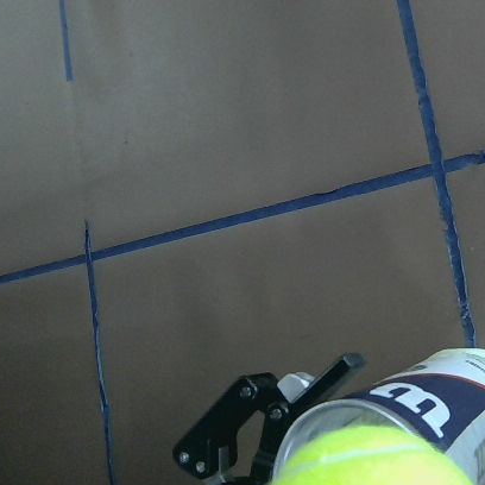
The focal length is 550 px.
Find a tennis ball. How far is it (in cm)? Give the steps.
Pixel: (356, 468)
Endpoints: (282, 469), (459, 469)
Apparent span = 459 - 282 = 177 px
Actual span ≈ 5.0 cm
Depth = focal length * actual span / apparent span = 550 * 5.0 / 177 = 15.5 cm
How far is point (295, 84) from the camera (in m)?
0.489
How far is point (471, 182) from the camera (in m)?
0.412
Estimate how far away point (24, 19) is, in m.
0.683
